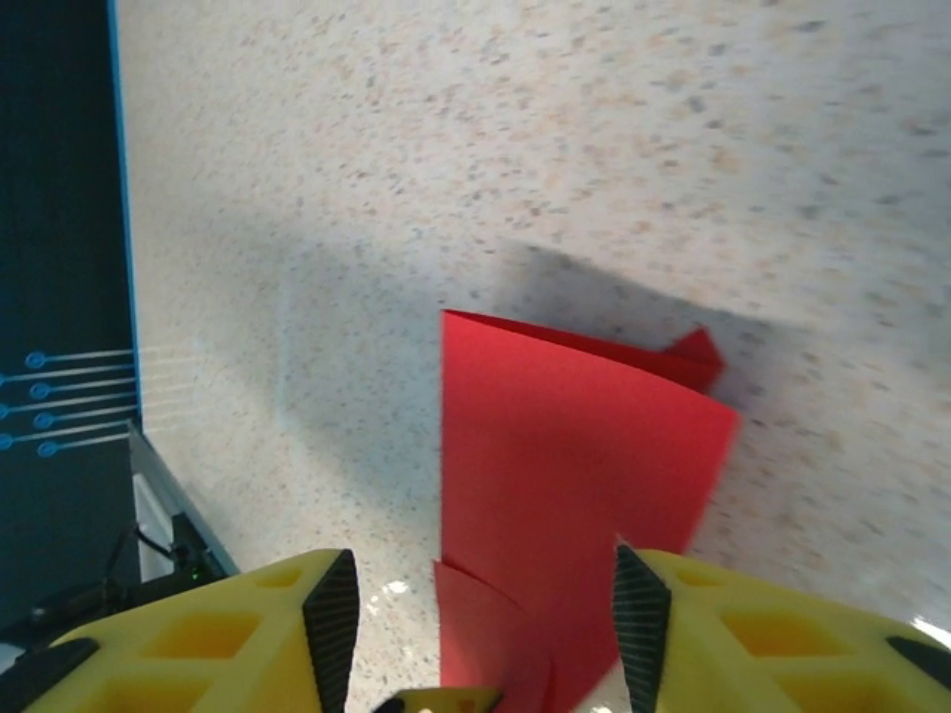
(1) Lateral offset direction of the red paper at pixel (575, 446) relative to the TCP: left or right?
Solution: Right.
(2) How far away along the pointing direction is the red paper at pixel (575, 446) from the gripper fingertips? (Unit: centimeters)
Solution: Approx. 7.1 centimeters.
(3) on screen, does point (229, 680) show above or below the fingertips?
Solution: Below.
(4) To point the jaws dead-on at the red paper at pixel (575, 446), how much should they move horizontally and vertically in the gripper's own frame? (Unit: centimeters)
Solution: 2.6 centimeters right; 2.3 centimeters down.
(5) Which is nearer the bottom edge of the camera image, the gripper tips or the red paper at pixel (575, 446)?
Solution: The gripper tips.
